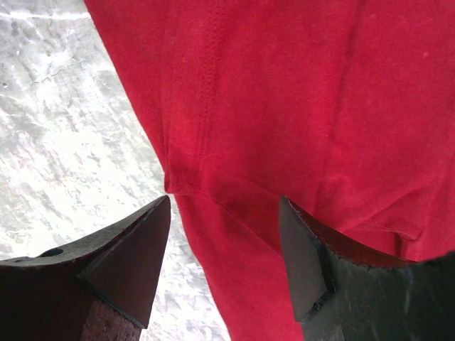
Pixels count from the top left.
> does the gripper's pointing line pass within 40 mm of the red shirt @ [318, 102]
No
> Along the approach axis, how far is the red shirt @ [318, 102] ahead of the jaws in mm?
Along where the gripper points, the separation between its tips and the red shirt @ [318, 102] is 37 mm.
